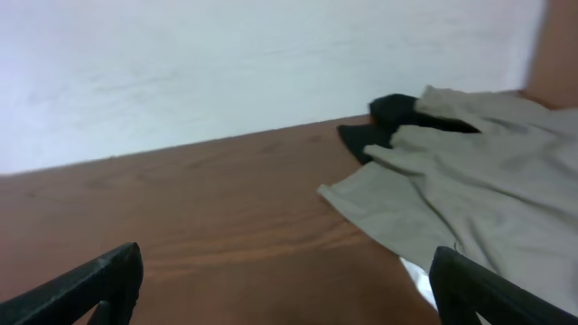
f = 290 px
> Compute the depth of the spot at (275, 34) in camera coordinates. Give it in centimeters.
Roughly 51.8 cm.
> Depth to the spot at (390, 225), please. Give it in centimeters.
Roughly 32.0 cm.
> Depth estimate for the spot at (37, 32), please. Give it in centimeters.
Roughly 48.7 cm.
> what depth is the spot at (392, 139) at
Give it in centimeters.
Roughly 44.6 cm.
> Is the spot at (167, 305) at less than 10 cm from the camera? (yes/no)
No.
> Please tell me the depth of the spot at (171, 184) as seen from the camera. Give it in centimeters.
Roughly 48.0 cm.
> So how far away from us is the spot at (101, 45) in this picture in centimeters?
Roughly 50.4 cm.
